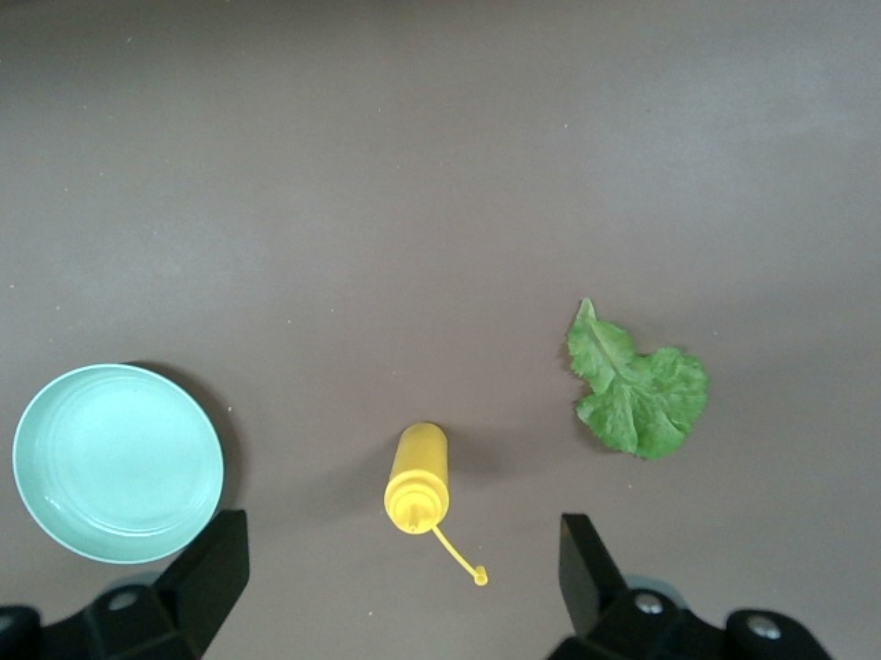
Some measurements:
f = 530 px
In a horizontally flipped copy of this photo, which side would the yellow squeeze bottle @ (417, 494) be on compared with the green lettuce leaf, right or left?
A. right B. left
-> A
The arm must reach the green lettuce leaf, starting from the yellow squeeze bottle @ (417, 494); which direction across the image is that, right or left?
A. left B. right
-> B
